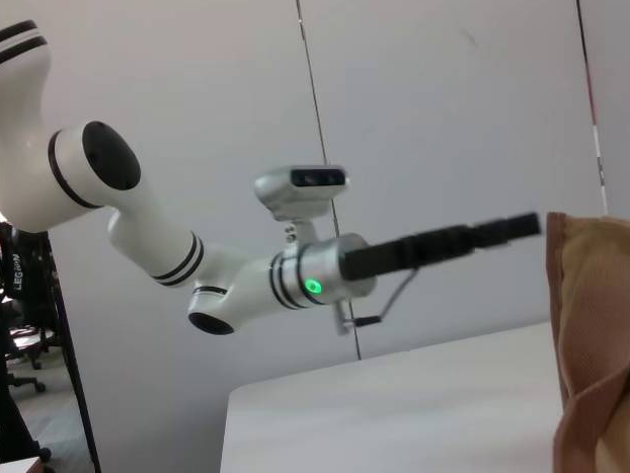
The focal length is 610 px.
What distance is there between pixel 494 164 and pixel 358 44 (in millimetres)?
262

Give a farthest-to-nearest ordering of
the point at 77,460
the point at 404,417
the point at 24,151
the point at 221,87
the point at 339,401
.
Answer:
the point at 77,460, the point at 221,87, the point at 339,401, the point at 404,417, the point at 24,151

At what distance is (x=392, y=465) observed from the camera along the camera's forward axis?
550 mm

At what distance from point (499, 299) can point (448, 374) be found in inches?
7.76

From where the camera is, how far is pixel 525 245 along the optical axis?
0.906m

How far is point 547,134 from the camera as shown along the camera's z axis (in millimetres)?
898

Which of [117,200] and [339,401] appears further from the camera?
[339,401]

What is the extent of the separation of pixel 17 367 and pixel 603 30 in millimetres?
3872

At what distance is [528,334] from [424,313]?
145 millimetres

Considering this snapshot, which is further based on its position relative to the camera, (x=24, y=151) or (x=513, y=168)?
(x=513, y=168)

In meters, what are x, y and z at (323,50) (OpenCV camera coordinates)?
(0.012, -0.259, 0.856)

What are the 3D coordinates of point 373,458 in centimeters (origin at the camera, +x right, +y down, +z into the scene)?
(5.4, 20.6, 57.1)

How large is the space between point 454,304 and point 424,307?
44 mm

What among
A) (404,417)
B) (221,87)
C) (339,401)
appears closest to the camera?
(404,417)

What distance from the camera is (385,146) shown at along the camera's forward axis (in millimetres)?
874

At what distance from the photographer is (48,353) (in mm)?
4022

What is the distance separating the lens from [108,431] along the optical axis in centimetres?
87.4

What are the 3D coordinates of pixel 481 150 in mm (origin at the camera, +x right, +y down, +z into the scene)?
(241, -125, 890)

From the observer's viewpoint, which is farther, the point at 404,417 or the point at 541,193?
the point at 541,193

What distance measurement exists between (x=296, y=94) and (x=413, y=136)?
0.177 meters

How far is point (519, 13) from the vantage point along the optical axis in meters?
0.881

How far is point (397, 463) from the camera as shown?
55.3cm

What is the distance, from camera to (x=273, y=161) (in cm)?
85.9
